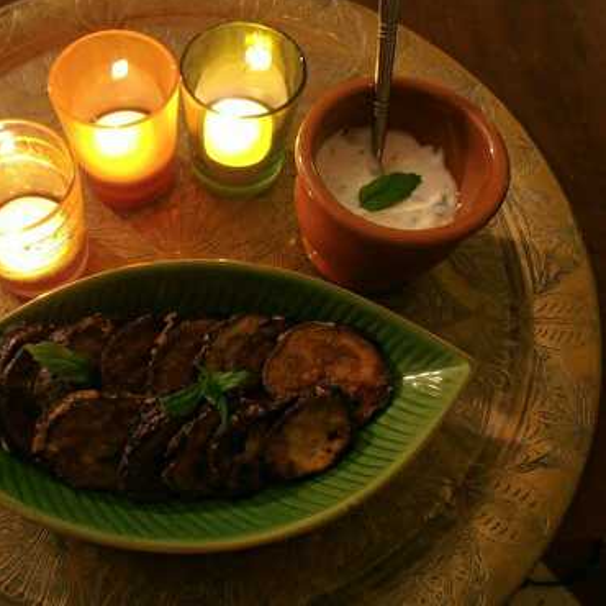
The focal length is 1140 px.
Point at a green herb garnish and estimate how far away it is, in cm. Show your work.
Location: (205, 393)
Edge pixels: (166, 408), (249, 377)
Span in the image = √((249 − 166)² + (408 − 377)²) = 89 px
Real span ≈ 3.8 cm
Distance = focal length × real span / span in the image = 1140 × 3.8 / 89 = 48.7 cm
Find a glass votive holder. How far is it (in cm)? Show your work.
Location: (120, 113)
Edge pixels: (102, 31), (140, 205)
Span in the image = √((140 − 102)² + (205 − 31)²) = 178 px
Real span ≈ 9.0 cm
Distance = focal length × real span / span in the image = 1140 × 9.0 / 178 = 57.6 cm
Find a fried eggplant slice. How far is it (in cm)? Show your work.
Location: (13, 385)
Edge pixels: (12, 449), (17, 325)
Span in the image = √((17 − 12)² + (449 − 325)²) = 124 px
Real span ≈ 5.5 cm
Distance = focal length × real span / span in the image = 1140 × 5.5 / 124 = 50.6 cm
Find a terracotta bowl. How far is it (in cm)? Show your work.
Location: (384, 244)
Edge pixels: (313, 261), (477, 108)
Span in the image = √((477 − 313)² + (261 − 108)²) = 224 px
Real span ≈ 10.5 cm
Distance = focal length × real span / span in the image = 1140 × 10.5 / 224 = 53.4 cm
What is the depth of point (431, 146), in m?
0.56
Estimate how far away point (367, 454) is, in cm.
49.7
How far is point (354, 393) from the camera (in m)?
0.51
